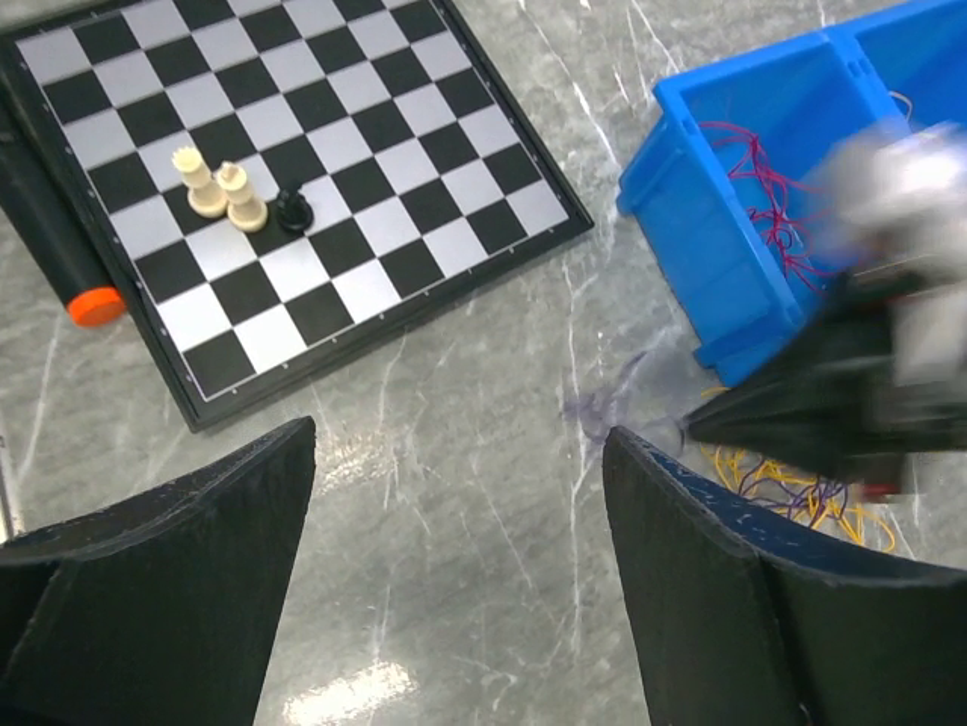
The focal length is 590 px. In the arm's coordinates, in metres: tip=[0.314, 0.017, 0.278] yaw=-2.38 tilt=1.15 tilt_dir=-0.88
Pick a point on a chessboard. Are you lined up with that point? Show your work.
Chessboard: pixel (370, 105)
Going straight down, the gripper lands at: (415, 492)
Gap right in the picture ≈ -0.045 m
Gap up in the picture ≈ 0.279 m
Picture right, in the arm's axes = (cos(yaw), sin(yaw)) = (cos(-2.38), sin(-2.38)) = (-0.724, -0.690)
Picture up, in the arm's axes = (-sin(yaw), cos(yaw)) = (0.690, -0.724)
Move = gap right × picture right + gap up × picture up = -0.045 × (-0.724, -0.690) + 0.279 × (0.690, -0.724) = (0.225, -0.171) m
Target = tip + move = (0.314, 0.017) + (0.225, -0.171) = (0.539, -0.154) m
Distance to move = √(0.225² + (-0.171)²) = 0.283 m
Lined up (within 0.02 m)? 0.283 ≥ 0.02, so no
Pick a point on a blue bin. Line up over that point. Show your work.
Blue bin: pixel (801, 91)
Going straight down, the gripper lands at: (415, 492)
Gap right in the picture ≈ 0.274 m
Gap up in the picture ≈ 0.293 m
Picture right, in the arm's axes = (cos(yaw), sin(yaw)) = (cos(-2.38), sin(-2.38)) = (-0.724, -0.690)
Picture up, in the arm's axes = (-sin(yaw), cos(yaw)) = (0.690, -0.724)
Move = gap right × picture right + gap up × picture up = 0.274 × (-0.724, -0.690) + 0.293 × (0.690, -0.724) = (0.004, -0.401) m
Target = tip + move = (0.314, 0.017) + (0.004, -0.401) = (0.318, -0.384) m
Distance to move = √(0.004² + (-0.401)²) = 0.401 m
Lined up before moving (within 0.02 m)? 0.401 ≥ 0.02, so no
